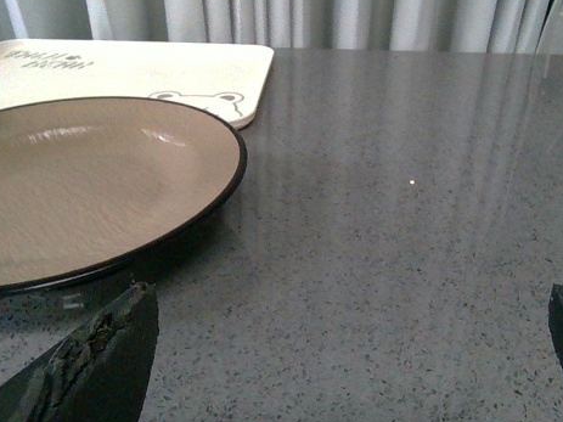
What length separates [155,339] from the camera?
0.334ft

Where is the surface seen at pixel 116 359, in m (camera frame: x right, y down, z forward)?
(-0.028, 0.025, 0.084)

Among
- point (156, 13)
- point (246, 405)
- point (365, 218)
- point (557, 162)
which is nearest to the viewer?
point (246, 405)

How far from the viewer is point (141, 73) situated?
59.9 cm

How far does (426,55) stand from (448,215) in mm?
427

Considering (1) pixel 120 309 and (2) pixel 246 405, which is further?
(2) pixel 246 405

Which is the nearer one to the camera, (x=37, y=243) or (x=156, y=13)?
(x=37, y=243)

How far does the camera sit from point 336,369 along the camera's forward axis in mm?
224

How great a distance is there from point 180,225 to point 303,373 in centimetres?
9.0

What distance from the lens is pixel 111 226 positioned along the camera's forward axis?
0.974ft

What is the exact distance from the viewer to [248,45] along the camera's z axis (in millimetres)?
689

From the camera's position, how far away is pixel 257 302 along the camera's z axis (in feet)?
0.859

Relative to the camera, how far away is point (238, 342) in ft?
0.783

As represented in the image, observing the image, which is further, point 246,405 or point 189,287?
point 189,287

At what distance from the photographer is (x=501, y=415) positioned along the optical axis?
7.96 inches

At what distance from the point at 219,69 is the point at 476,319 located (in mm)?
466

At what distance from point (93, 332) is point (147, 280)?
0.201 meters

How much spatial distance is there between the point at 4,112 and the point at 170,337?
0.235 metres

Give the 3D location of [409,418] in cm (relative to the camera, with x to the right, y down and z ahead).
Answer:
(5.3, 8.6, 20.2)

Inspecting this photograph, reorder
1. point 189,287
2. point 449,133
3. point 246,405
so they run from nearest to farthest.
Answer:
1. point 246,405
2. point 189,287
3. point 449,133

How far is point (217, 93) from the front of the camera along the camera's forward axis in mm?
536

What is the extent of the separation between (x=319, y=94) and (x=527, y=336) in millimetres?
370

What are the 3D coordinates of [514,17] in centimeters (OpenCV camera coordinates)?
(33.7, -27.9, 66.9)
